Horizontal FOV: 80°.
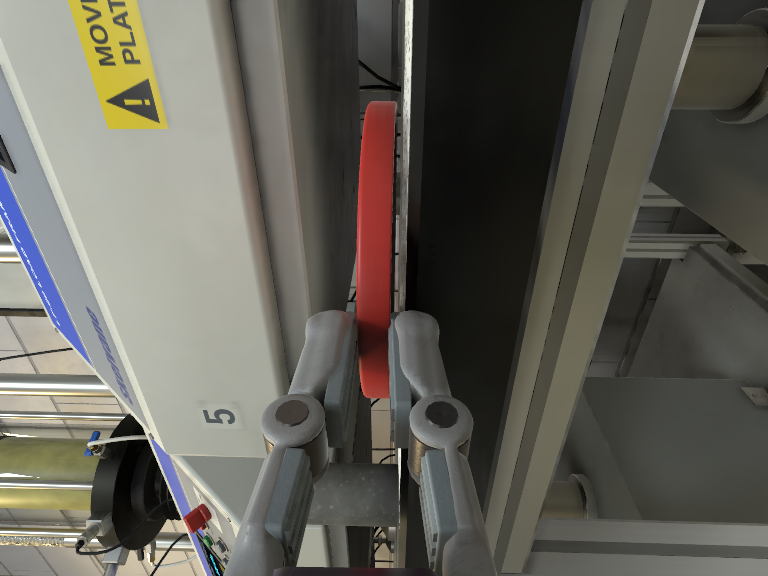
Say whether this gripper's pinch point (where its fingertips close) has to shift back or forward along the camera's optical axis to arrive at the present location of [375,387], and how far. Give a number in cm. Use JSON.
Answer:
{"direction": "forward", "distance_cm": 2.1}

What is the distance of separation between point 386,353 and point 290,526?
58 mm

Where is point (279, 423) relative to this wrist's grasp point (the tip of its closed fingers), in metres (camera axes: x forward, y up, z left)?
(-0.029, -0.008, 0.018)

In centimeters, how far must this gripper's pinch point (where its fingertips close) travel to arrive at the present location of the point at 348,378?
1.4

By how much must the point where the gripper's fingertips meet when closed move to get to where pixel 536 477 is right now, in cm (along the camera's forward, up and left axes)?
(8.6, -6.7, -7.2)

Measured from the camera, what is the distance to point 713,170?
42.1 centimetres

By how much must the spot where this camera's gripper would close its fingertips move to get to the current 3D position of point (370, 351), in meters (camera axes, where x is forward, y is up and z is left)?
(0.007, 0.001, 0.001)

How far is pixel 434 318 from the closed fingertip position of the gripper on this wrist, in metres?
0.02

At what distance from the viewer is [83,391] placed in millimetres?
712

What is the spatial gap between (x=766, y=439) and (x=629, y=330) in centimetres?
67.5

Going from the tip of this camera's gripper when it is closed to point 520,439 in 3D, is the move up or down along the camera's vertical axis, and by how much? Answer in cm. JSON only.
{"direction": "down", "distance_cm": 4.5}

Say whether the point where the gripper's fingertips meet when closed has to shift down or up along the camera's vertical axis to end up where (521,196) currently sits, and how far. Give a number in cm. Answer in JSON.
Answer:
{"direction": "up", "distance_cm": 4.1}

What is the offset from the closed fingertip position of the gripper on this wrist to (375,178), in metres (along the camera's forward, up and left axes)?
(0.000, 0.047, -0.001)

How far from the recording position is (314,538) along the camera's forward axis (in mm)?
498

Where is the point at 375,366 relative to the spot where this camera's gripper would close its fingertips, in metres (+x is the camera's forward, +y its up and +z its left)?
(0.011, -0.004, -0.001)

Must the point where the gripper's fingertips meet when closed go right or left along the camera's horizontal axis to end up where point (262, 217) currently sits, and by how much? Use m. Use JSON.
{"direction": "left", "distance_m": 0.062}

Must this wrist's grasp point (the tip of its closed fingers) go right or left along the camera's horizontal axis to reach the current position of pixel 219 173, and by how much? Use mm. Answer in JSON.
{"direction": "left", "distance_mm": 76}

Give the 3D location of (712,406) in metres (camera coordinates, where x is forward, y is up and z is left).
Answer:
(0.679, -0.177, -0.492)

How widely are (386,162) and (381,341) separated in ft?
0.16

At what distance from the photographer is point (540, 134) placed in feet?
0.34
